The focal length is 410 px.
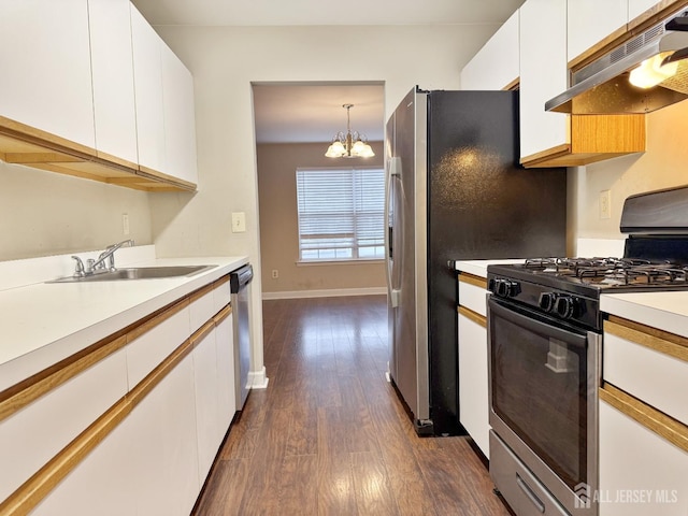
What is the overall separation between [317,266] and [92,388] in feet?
18.6

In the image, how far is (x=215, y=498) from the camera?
5.17 ft

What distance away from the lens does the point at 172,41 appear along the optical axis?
2.60m

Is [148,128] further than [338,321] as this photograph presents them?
No

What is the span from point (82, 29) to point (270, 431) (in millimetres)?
1881

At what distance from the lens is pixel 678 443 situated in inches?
30.4

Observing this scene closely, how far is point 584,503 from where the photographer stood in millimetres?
1039

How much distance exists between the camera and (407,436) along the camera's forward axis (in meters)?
2.01

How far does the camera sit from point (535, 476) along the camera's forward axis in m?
1.25

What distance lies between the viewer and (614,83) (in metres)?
1.27

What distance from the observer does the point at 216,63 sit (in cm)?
262

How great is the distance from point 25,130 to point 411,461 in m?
1.82

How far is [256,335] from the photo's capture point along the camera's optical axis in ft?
8.98

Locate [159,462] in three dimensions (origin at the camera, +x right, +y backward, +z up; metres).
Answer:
(-0.50, -1.12, -0.56)

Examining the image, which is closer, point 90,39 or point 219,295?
point 90,39

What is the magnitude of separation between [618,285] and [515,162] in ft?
3.58

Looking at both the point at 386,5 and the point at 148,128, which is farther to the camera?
the point at 386,5

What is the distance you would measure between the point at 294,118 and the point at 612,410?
4579 mm

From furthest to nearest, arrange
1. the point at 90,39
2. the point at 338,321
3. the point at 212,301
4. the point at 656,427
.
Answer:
1. the point at 338,321
2. the point at 212,301
3. the point at 90,39
4. the point at 656,427

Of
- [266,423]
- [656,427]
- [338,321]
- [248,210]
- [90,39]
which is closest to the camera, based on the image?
[656,427]

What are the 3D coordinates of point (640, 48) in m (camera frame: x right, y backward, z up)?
(0.72, -1.00, 0.51)

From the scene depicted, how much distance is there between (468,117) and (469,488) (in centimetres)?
160

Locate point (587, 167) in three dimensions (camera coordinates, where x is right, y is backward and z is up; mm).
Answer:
(1115, -1873, 416)
